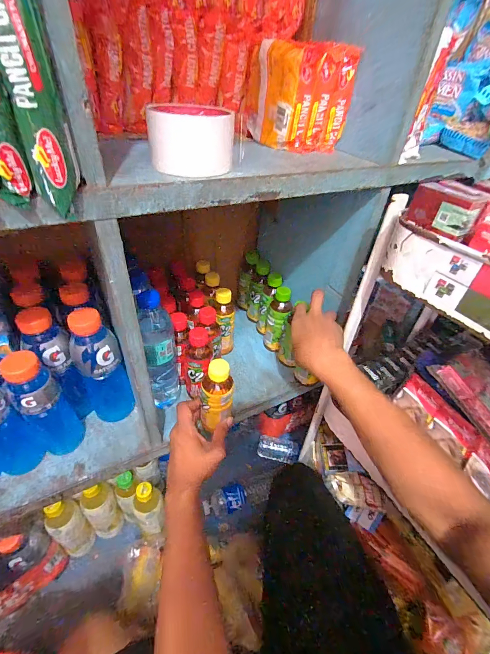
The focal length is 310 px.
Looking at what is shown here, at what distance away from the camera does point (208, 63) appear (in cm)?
39.7

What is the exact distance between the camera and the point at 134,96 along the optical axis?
38.1cm

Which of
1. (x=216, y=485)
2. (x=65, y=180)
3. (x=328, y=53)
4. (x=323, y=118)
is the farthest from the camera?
(x=216, y=485)

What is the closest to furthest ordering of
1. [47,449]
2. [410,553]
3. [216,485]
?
[47,449]
[410,553]
[216,485]

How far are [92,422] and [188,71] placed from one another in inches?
21.10

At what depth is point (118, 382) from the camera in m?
0.491

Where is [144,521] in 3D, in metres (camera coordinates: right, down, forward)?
(-0.203, 0.391, 0.621)

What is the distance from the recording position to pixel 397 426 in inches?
13.87

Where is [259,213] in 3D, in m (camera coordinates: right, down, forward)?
(0.031, -0.243, 0.662)

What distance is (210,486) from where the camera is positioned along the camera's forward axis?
30.57 inches

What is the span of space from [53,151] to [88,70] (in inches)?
9.05

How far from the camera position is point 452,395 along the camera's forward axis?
45.1 centimetres

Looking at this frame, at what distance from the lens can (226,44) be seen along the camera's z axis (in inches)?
15.45

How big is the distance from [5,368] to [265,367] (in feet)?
1.408

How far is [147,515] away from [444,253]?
68.0 centimetres

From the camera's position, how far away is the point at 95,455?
479 millimetres

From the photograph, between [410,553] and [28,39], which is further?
[410,553]

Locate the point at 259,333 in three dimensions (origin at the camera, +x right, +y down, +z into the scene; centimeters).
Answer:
(3.4, 1.5, 71.6)

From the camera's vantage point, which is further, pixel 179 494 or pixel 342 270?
pixel 342 270

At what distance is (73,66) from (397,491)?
473 mm

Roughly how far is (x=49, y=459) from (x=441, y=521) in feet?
1.728

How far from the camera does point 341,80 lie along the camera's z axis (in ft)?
1.226

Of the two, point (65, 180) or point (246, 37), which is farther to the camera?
point (246, 37)
